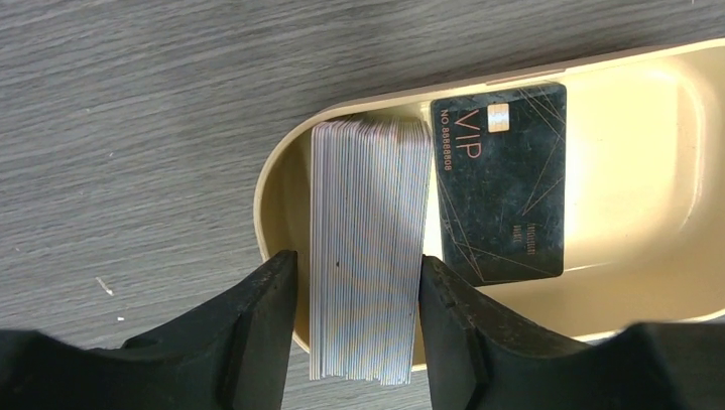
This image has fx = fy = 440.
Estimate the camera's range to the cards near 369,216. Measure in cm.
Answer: 13.5 cm.
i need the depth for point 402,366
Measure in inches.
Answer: 5.5 in.
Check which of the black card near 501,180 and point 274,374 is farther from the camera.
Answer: The black card near 501,180.
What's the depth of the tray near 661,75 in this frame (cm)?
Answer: 17.4 cm.
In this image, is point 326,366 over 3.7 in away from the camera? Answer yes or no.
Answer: Yes.
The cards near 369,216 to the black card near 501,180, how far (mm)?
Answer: 75 mm.
